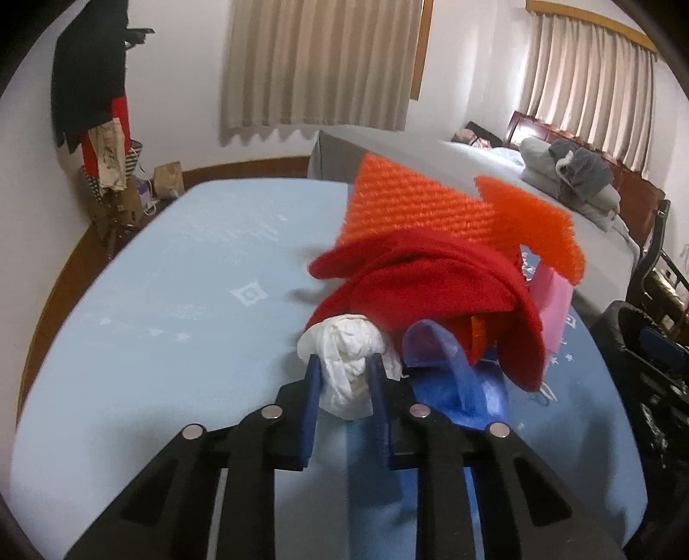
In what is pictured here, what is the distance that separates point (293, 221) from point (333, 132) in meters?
1.359

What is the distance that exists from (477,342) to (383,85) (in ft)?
7.676

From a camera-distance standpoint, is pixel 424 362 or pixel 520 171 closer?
pixel 424 362

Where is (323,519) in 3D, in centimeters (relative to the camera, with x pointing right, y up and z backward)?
(-1.0, -11.2, -9.5)

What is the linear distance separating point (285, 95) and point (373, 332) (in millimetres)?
2029

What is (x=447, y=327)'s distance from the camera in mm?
114

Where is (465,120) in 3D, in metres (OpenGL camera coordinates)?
(1.369, 1.964, -2.282)

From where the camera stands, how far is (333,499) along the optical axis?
0.105m

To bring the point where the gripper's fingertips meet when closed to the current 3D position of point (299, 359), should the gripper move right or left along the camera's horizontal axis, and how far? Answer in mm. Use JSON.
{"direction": "left", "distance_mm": 29}

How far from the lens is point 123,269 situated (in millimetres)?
210

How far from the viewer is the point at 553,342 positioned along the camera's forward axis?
154mm

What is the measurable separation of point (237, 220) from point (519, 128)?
9.693 feet

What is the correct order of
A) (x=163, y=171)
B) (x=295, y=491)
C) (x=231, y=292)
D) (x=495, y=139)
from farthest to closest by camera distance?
1. (x=495, y=139)
2. (x=163, y=171)
3. (x=231, y=292)
4. (x=295, y=491)

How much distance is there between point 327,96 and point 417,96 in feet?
3.131

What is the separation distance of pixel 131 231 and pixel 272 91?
4.245 ft

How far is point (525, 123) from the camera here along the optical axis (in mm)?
1776

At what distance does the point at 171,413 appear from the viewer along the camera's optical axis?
123mm

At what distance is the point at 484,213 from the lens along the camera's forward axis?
17.4 cm

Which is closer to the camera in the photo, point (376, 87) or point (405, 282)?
point (405, 282)

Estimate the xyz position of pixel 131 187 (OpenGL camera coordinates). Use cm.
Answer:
(-127.4, 64.0, -109.8)

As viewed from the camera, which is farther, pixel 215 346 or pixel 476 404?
pixel 215 346

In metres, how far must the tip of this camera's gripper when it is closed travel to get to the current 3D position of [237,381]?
0.073

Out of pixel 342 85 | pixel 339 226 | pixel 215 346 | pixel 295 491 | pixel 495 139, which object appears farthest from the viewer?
pixel 495 139

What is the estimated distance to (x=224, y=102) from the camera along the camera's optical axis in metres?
1.333

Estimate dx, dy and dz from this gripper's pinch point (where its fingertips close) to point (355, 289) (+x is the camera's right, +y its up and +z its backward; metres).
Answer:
(0.006, 0.037, -0.006)

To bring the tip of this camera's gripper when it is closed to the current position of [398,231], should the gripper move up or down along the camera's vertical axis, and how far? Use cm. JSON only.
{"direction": "up", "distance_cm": 6.9}

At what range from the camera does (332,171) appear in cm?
138.4
